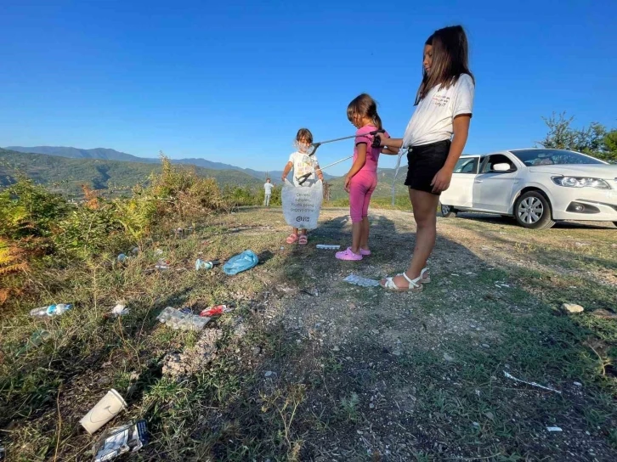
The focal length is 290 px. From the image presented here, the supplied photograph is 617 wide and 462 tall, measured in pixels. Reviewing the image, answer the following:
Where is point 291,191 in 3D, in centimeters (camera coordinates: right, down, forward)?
(-21, -50, 370)

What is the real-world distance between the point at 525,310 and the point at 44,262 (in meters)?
3.99

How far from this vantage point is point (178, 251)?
3.27m

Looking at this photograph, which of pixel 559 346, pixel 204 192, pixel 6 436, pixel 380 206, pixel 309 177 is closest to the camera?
pixel 6 436

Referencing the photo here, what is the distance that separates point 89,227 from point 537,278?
426 cm

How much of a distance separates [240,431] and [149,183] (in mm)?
5409

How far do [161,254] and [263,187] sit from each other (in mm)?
11698

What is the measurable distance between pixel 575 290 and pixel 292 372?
7.91ft

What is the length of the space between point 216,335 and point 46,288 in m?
1.62

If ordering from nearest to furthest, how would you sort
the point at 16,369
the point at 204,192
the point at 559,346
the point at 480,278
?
the point at 16,369, the point at 559,346, the point at 480,278, the point at 204,192

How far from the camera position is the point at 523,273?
275 cm

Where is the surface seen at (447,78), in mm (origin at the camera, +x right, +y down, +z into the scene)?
(934, -1026, 1963)

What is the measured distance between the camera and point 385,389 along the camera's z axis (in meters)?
1.38

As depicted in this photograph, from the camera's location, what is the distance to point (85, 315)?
6.18 ft

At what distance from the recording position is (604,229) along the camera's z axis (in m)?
5.34

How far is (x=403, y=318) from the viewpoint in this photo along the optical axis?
1.98 m

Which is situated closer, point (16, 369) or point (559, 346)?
point (16, 369)

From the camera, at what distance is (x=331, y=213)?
711 centimetres

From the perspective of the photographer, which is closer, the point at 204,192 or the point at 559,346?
the point at 559,346

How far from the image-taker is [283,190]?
368 cm

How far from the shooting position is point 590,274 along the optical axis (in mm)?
2736

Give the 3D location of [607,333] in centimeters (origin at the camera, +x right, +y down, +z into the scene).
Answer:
(176, 60, 172)

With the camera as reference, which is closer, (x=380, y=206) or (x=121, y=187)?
(x=121, y=187)
